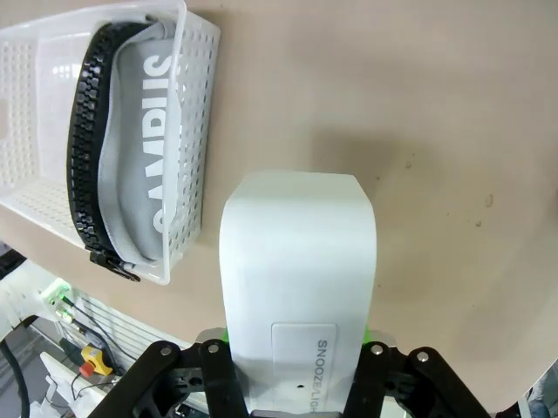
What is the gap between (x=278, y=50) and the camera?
0.222m

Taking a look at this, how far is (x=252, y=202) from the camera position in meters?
0.090

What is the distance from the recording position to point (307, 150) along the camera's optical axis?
0.824 feet

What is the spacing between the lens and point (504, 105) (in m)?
0.181

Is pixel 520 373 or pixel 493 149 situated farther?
pixel 520 373

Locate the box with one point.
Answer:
(196, 104)

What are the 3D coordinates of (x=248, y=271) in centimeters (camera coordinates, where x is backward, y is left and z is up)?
(-8.7, 0.7, -1.4)

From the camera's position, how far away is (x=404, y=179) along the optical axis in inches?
9.23

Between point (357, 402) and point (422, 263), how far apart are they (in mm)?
208

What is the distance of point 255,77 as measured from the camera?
0.238 meters

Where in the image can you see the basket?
[199, 131]

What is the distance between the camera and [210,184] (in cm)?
29.6

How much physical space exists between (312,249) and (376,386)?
50 mm

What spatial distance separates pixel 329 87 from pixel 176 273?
0.271 metres

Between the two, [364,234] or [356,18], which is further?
[356,18]

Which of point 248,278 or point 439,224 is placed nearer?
point 248,278

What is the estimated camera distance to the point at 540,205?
7.82 inches

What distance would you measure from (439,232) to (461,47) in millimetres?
149

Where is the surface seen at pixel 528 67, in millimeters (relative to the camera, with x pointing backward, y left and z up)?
(-160, -189, 112)
